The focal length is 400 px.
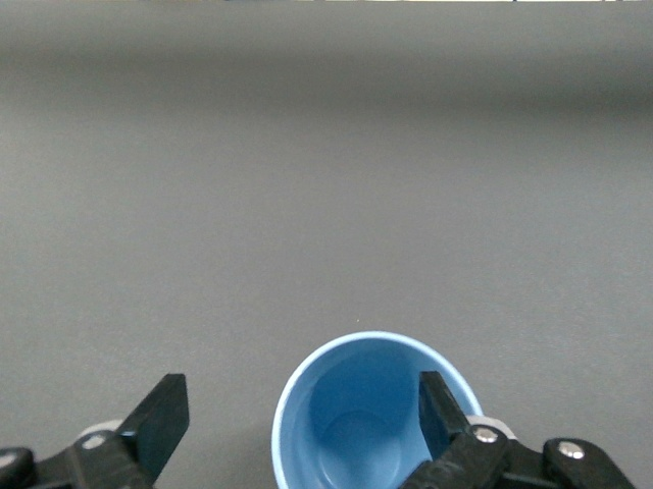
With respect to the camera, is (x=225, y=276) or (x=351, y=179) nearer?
(x=225, y=276)

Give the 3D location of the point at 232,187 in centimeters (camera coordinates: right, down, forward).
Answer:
(-8.2, -5.1, 33.2)

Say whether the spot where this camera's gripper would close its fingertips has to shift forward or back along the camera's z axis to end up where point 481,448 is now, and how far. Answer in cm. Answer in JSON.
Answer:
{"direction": "back", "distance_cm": 6.4}

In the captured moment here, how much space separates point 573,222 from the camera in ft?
1.04

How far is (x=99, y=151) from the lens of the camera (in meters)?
0.35

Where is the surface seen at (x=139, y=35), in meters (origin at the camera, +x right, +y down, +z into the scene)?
(-0.212, -0.239, 0.437)

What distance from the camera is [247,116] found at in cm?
37.4

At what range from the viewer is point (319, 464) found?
0.21m

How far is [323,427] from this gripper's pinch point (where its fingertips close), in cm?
6.9

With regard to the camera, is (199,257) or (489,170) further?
(489,170)

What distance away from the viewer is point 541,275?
0.29m

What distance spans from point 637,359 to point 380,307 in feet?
0.57

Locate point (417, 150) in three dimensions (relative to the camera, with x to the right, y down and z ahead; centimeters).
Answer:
(7.9, -8.9, 35.5)

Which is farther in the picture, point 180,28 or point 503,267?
point 180,28

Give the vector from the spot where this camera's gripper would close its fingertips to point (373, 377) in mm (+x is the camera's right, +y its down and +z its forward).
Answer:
(32, 2, 34)

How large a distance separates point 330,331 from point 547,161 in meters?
0.25

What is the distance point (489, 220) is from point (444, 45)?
23.2 centimetres

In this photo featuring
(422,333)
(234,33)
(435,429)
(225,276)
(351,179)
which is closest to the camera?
(435,429)

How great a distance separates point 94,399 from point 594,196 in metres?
0.41

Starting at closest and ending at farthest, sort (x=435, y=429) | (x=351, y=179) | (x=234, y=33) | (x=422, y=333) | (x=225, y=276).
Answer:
1. (x=435, y=429)
2. (x=422, y=333)
3. (x=225, y=276)
4. (x=351, y=179)
5. (x=234, y=33)

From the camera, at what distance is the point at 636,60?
42.1 centimetres

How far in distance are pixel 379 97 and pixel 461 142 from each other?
93mm

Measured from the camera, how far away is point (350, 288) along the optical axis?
0.29 meters

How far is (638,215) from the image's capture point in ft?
1.05

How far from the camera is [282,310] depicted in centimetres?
27.9

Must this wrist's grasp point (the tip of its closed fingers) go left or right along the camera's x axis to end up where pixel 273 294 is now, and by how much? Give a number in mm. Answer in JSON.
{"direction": "left", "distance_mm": 30}

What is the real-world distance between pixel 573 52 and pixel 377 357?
1.429 feet
